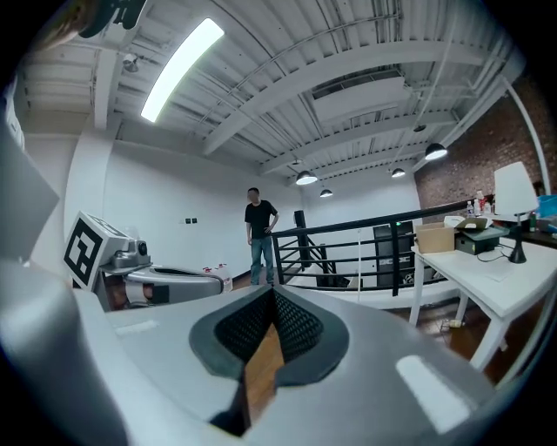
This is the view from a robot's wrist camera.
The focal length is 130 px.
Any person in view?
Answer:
yes
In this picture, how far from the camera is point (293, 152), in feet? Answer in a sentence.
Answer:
Its depth is about 10.8 feet.
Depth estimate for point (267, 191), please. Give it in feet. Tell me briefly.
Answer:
13.6 feet or so.
